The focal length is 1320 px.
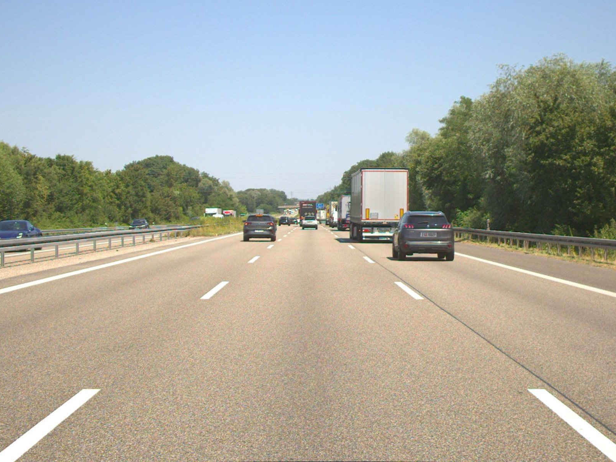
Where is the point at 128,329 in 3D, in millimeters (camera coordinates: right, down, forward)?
(-2297, 1254, 16889)

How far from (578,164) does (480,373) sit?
51844 mm

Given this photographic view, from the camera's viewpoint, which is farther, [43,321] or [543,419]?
[43,321]

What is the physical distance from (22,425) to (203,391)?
7.09 feet

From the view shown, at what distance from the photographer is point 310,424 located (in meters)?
9.41

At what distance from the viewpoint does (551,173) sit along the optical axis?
217 ft

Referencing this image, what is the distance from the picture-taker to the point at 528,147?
71619mm

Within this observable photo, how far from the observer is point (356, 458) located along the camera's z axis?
321 inches

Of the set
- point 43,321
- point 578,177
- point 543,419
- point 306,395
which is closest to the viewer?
point 543,419

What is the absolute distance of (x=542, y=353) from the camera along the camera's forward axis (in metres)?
14.4

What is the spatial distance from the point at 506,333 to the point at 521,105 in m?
56.9

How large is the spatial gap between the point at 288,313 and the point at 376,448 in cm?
1115

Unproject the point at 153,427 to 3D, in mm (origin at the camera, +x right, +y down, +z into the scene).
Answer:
(-1099, 1382, 9366)

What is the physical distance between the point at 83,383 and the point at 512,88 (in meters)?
63.1

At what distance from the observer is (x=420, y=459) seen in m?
8.18

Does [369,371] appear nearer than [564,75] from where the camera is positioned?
Yes

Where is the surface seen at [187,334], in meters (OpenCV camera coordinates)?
(-1.49, 1.27, 16.36)

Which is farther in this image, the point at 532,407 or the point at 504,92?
the point at 504,92

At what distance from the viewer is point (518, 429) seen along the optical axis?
932 cm

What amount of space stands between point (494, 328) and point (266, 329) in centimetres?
304

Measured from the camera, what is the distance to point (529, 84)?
72.4m

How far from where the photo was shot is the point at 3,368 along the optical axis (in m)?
12.7

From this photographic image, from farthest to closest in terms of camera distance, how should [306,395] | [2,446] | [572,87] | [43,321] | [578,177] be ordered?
[572,87], [578,177], [43,321], [306,395], [2,446]
